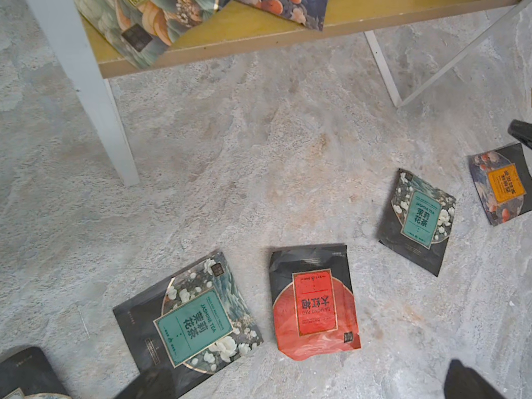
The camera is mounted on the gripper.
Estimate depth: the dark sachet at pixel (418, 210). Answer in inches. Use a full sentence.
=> Along the camera's viewing axis, the dark sachet at pixel (418, 210) is 13.9 inches out.
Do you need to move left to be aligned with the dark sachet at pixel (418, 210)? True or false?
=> False
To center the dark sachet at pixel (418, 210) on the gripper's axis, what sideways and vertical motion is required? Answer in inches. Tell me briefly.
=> The gripper should go 4.4 inches right and 3.6 inches down.
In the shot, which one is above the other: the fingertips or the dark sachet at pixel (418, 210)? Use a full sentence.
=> In the shot, the dark sachet at pixel (418, 210) is above the fingertips.
